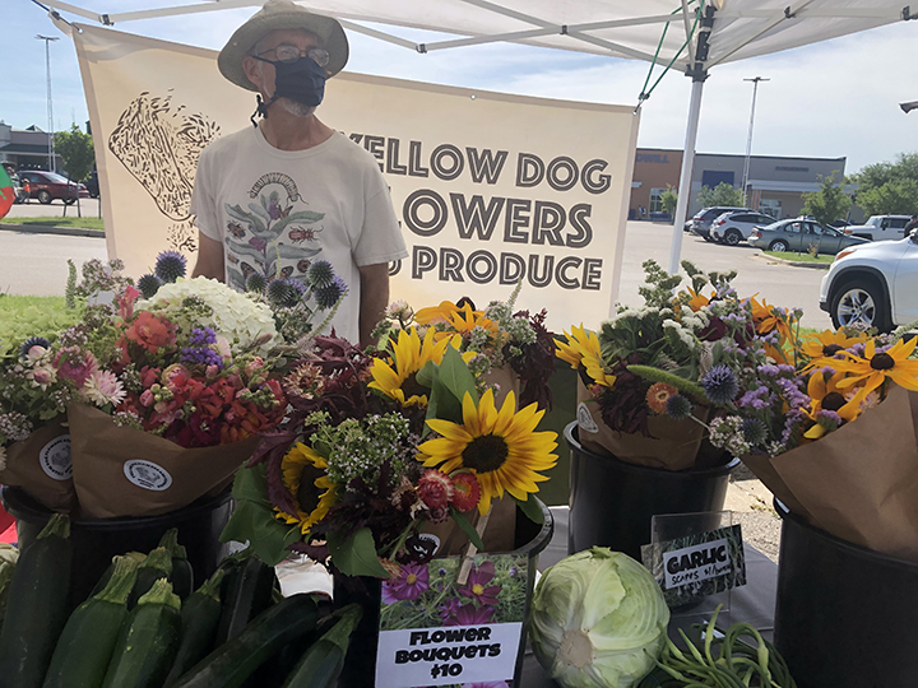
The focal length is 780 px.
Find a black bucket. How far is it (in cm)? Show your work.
Location: (634, 498)
Opposite edges: (570, 502), (726, 493)
Span in pixels = sqrt((726 - 570)^2 + (502 - 493)^2) = 156 px
Real span: about 25.8 cm
Distance = focal length * real span / span in pixels = 780 * 25.8 / 156 = 129.0 cm
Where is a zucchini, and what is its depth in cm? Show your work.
Location: (198, 627)
Opposite edges: (167, 687), (218, 571)
Span in pixels = sqrt((218 - 167)^2 + (687 - 571)^2) = 127 px
Real span: about 16.4 cm
Distance = focal length * real span / span in pixels = 780 * 16.4 / 127 = 100.7 cm
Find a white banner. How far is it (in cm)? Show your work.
Location: (426, 156)
Opposite edges: (93, 117), (625, 217)
Span in pixels = sqrt((625 - 93)^2 + (217 - 117)^2) = 541 px
Real span: about 214.7 cm
Distance = focal length * real span / span in pixels = 780 * 214.7 / 541 = 309.5 cm
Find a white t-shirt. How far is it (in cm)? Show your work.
Location: (296, 212)
Opposite edges: (199, 173), (406, 255)
Span in pixels = sqrt((406 - 199)^2 + (255 - 173)^2) = 223 px
Real span: about 63.4 cm
Distance = focal length * real span / span in pixels = 780 * 63.4 / 223 = 221.8 cm
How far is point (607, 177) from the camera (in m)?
3.199
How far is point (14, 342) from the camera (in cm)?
105.8
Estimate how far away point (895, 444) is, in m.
1.001
